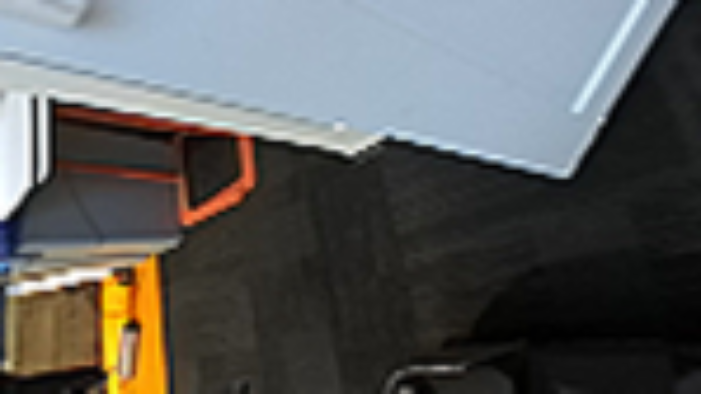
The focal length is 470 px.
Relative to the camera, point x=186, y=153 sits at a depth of 6.3 feet.
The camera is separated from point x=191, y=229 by 6.1 feet.
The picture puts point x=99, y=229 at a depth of 5.2 feet.
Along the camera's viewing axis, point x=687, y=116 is 2.6 feet out.
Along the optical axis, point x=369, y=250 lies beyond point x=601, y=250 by 1.2 feet.
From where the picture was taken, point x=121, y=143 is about 5.7 feet away.
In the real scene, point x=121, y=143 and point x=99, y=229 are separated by 1.1 feet, point to point.
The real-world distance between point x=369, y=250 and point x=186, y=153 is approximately 3.4 feet.
